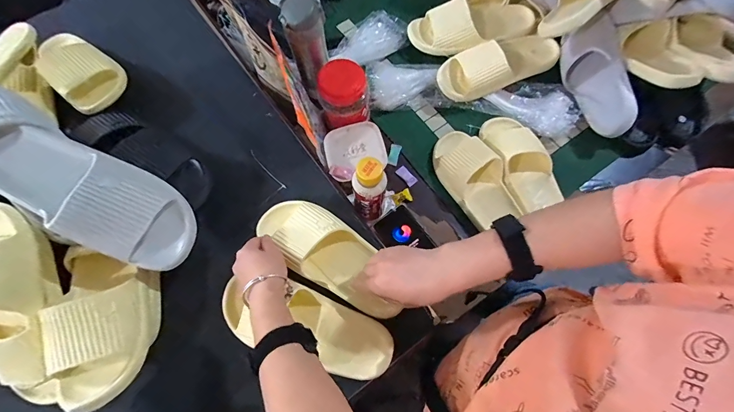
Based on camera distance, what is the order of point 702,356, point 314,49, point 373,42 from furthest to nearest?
point 373,42 → point 314,49 → point 702,356

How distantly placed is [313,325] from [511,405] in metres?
0.268

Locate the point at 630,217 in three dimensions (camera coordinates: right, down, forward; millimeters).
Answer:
(228, 10, 288)

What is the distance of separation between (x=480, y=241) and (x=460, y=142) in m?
0.347

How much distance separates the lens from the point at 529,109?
2.221 ft

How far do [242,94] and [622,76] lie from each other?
70.8 centimetres

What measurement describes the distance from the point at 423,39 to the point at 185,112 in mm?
519

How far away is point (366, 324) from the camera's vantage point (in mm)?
470

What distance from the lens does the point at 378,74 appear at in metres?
0.689

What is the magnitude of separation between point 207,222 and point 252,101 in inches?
9.45

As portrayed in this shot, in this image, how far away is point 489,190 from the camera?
627mm

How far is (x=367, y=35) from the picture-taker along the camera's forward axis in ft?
2.450

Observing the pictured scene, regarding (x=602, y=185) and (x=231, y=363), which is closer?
(x=231, y=363)

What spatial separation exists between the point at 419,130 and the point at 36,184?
61.6 cm

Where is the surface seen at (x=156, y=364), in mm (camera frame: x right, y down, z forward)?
(-303, 228, 477)

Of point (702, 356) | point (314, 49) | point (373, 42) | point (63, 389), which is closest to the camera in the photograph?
point (702, 356)

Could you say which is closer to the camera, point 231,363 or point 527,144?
point 231,363

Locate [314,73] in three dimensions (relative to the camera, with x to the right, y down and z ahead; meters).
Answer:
(-0.099, -0.250, 0.624)

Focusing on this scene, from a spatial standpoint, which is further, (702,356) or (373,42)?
(373,42)

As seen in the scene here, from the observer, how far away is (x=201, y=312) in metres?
0.497

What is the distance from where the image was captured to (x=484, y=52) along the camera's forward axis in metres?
0.655

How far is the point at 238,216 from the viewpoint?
53.9 centimetres

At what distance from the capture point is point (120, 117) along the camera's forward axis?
55.8cm
